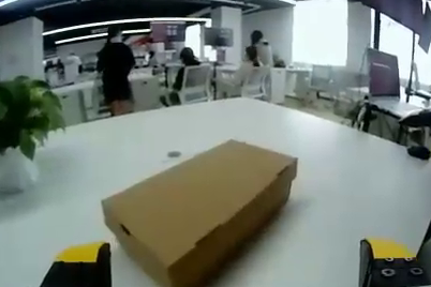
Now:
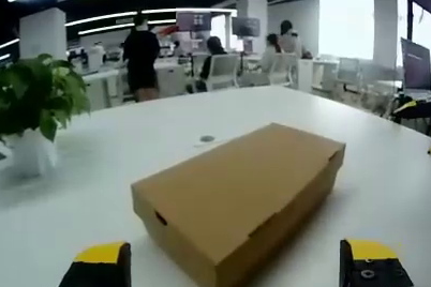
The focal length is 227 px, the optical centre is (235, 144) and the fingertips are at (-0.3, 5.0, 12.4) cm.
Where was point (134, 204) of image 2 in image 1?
[104, 217]
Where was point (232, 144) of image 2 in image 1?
[193, 160]
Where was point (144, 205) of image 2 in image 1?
[111, 218]
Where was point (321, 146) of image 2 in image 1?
[272, 161]
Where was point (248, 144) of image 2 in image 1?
[207, 160]
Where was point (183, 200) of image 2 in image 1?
[146, 214]
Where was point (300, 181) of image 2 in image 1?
[248, 195]
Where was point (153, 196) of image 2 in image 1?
[120, 211]
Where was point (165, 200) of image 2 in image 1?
[129, 214]
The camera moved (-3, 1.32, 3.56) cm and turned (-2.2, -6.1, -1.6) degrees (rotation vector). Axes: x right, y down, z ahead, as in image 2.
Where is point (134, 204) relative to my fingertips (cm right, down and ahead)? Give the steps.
Match in image 1: (104, 217)
Lens distortion: too large to triangulate
Estimated depth ≈ 26.0 cm
Right of the camera ≈ -12.8 cm
Down from the camera ≈ 7.6 cm
Offset = (right, down, depth) - fingertips = (-12.8, 7.6, 26.0) - (-0.3, 5.0, 12.4) = (-12.5, 2.6, 13.6) cm
Would closing now pinch that exact spot? no
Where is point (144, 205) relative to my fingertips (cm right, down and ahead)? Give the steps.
Match in image 1: (111, 218)
Lens distortion: too large to triangulate
Estimated depth ≈ 23.7 cm
Right of the camera ≈ -10.4 cm
Down from the camera ≈ 7.0 cm
Offset = (right, down, depth) - fingertips = (-10.4, 7.0, 23.7) - (-0.3, 5.0, 12.4) = (-10.1, 2.0, 11.3) cm
Would closing now pinch that exact spot? no
